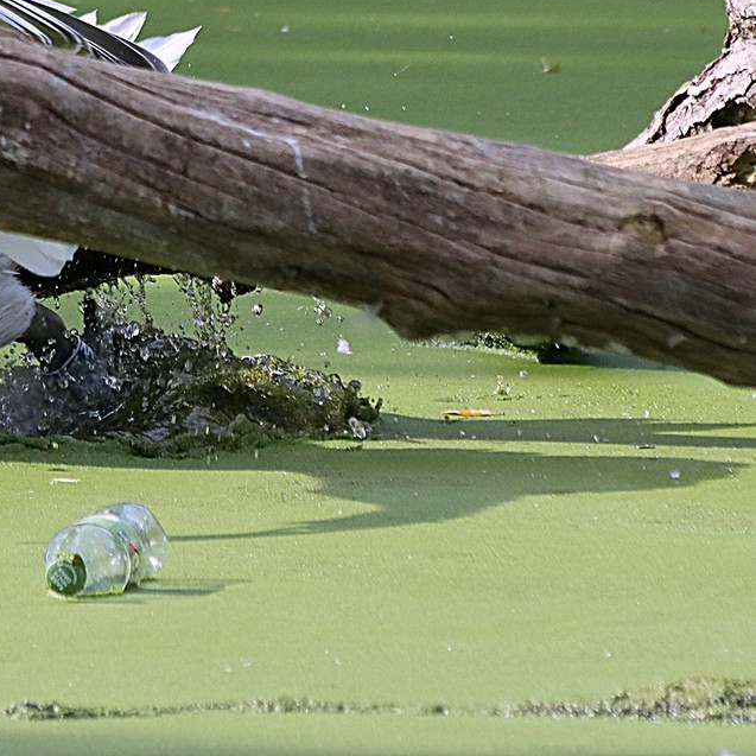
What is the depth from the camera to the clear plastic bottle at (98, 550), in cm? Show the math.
Opposite edges: (46, 584), (163, 528)
True size parallel to the image plane ≈ 10.4 cm
Size in the image = √((163 - 46)² + (584 - 528)²) = 130 px
Focal length ≈ 19750 px
Depth = focal length × true size / size in the image = 19750 × 10.4 / 130 = 1580.0 cm
